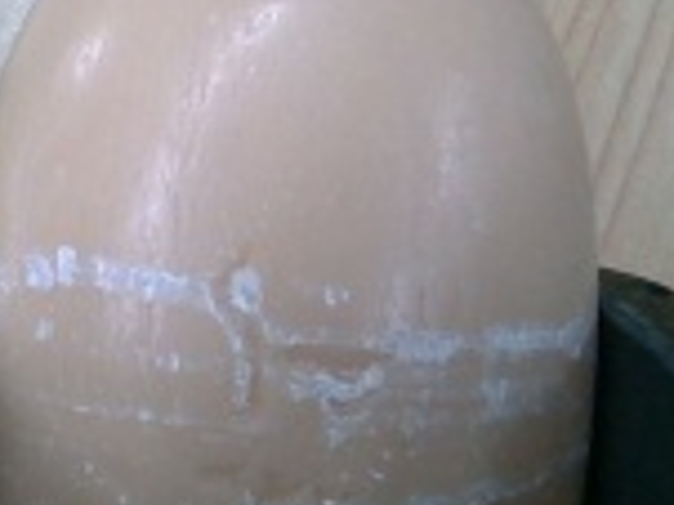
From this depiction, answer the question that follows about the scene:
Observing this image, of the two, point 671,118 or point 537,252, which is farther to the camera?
point 671,118

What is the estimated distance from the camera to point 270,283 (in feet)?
0.22

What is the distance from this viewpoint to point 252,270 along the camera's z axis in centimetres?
6.7

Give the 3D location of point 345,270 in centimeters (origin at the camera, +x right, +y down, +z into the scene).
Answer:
(0.0, 0.1, 6.9)

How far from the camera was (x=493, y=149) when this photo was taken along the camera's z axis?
7.4 centimetres

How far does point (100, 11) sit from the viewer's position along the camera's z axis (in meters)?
0.07

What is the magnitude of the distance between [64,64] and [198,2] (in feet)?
0.04

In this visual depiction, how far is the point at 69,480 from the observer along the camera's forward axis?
6.9 centimetres

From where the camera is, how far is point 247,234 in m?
0.07

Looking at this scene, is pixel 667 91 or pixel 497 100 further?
pixel 667 91

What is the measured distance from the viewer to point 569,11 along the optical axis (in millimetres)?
143

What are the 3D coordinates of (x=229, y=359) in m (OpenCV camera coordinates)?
(-0.008, 0.008, 0.068)

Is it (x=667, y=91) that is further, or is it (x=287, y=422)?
(x=667, y=91)

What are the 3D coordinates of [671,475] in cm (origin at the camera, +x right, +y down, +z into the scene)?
(2.5, 1.7, 7.8)

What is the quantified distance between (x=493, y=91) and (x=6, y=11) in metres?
0.09

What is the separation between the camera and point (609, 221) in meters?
0.14

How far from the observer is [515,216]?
0.07 metres

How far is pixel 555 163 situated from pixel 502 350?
0.01m
